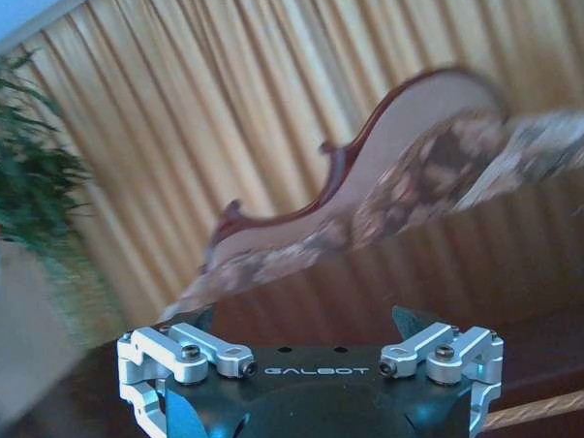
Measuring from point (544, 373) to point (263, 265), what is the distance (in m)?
1.567

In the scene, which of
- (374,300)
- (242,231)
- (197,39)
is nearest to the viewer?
(374,300)

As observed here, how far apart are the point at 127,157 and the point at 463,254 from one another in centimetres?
248.1

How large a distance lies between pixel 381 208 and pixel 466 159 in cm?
38.7

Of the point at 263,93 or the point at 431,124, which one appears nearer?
the point at 431,124

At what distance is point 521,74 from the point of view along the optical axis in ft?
7.255

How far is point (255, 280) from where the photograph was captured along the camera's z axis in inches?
67.85

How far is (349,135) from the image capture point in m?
2.314

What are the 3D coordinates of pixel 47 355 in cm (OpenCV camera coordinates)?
(-174.5, 97.5, 263.6)

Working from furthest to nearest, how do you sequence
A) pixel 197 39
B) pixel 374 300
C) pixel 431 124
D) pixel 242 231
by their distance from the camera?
pixel 197 39, pixel 242 231, pixel 431 124, pixel 374 300

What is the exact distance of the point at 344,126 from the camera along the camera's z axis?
2.329 m

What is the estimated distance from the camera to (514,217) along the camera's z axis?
0.597 metres

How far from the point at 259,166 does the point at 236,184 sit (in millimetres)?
203

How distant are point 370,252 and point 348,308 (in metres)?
0.179

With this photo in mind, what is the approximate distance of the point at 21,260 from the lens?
2710mm

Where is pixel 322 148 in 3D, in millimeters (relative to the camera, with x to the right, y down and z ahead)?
(150, -352, 1914)

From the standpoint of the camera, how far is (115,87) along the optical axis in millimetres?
2460

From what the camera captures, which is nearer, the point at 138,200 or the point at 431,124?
the point at 431,124

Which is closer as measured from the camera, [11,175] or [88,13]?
[11,175]

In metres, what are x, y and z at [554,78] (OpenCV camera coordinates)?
(1.481, -0.796, 2.163)

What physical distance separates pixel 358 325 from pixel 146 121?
7.826 ft

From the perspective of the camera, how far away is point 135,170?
2586mm

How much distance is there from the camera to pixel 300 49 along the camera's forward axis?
7.459 ft
